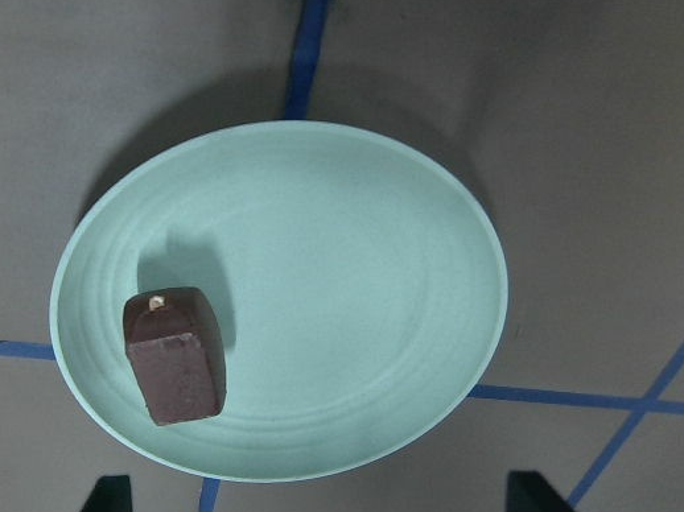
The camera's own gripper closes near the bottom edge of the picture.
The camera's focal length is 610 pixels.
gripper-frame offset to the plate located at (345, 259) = Right by 2.2 centimeters, then up by 4.9 centimeters, then forward by 11.9 centimeters
